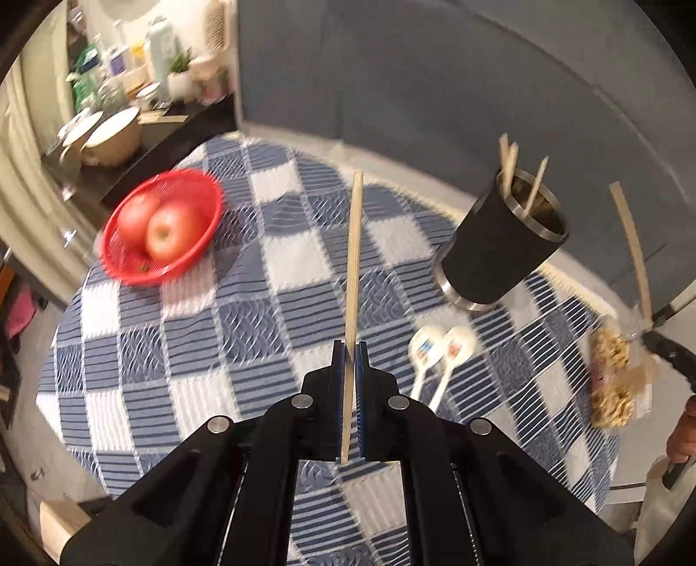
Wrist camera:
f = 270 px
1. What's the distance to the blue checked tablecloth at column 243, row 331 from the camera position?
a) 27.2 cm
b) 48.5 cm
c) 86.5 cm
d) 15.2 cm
a) 27.2 cm
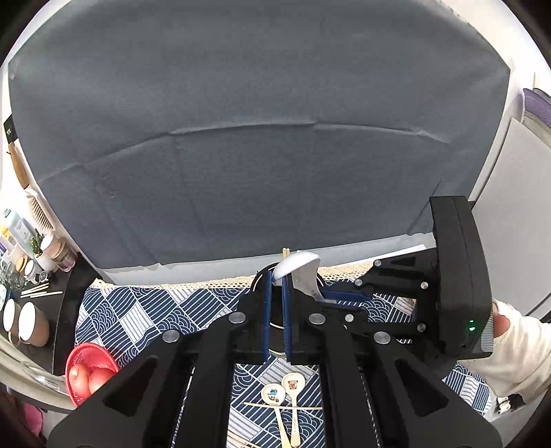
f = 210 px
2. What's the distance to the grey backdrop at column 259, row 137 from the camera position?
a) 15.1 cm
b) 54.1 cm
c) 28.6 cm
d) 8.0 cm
c) 28.6 cm
